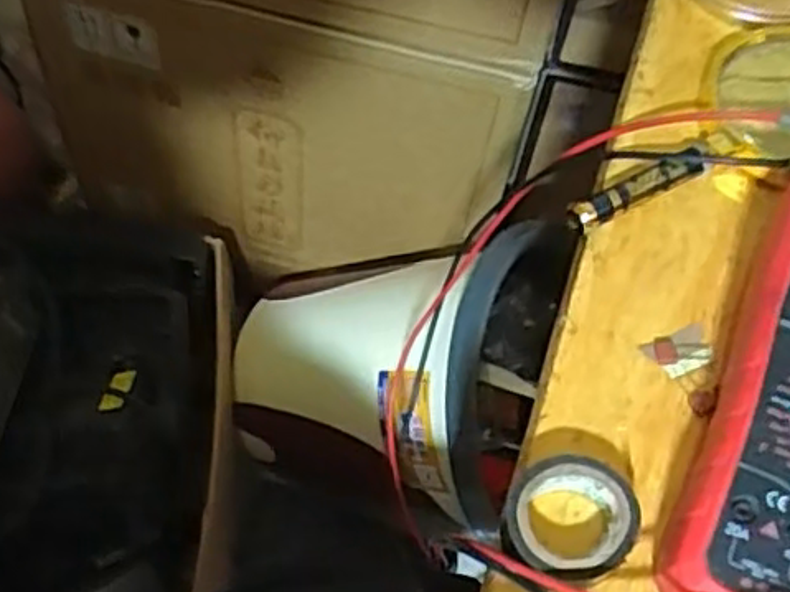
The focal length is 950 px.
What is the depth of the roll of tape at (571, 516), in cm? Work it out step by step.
Edge pixels: (503, 516), (640, 516)
Actual size ≈ 4.9 cm
Apparent size = 640 - 503 = 137 px
Depth = focal length · actual size / apparent size = 950 · 4.9 / 137 = 34.0 cm
